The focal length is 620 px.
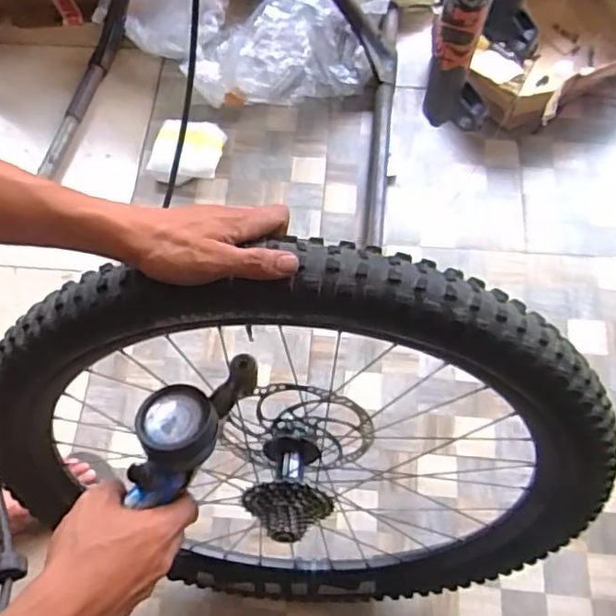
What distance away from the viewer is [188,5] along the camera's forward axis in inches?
53.74

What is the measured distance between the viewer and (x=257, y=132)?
133.8 cm

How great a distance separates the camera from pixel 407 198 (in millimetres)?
1253

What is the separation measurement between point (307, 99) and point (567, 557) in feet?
3.282

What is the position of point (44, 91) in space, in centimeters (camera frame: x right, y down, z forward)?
(-65.8, -54.1, 151.8)

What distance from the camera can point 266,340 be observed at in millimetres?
1145

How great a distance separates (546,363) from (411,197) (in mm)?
791

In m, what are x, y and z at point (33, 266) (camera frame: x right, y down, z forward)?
(-0.552, -0.084, 1.224)

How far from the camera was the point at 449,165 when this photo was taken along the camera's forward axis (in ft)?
4.206

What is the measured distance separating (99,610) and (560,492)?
0.495 metres

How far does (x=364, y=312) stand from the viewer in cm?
47.4

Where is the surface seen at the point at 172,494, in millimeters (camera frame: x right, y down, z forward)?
(-111, 153, 504)

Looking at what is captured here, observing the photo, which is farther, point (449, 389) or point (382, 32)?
point (382, 32)

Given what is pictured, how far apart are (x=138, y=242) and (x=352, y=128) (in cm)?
98.5

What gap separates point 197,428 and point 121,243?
15.7 centimetres

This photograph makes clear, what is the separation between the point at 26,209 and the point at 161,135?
0.938m

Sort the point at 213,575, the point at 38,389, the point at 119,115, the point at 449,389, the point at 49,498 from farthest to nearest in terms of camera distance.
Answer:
the point at 119,115 → the point at 449,389 → the point at 213,575 → the point at 49,498 → the point at 38,389

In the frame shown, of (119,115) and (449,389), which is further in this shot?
(119,115)

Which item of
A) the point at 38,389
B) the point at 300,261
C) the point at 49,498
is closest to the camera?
the point at 300,261

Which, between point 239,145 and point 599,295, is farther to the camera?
point 239,145

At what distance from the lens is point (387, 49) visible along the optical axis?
1.326 metres

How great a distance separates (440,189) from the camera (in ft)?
4.121

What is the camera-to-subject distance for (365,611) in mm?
969
